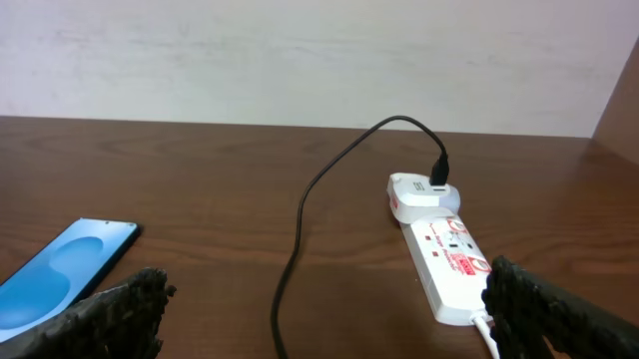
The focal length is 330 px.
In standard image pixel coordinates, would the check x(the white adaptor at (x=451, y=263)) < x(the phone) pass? no
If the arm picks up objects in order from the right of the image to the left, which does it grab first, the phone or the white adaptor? the white adaptor
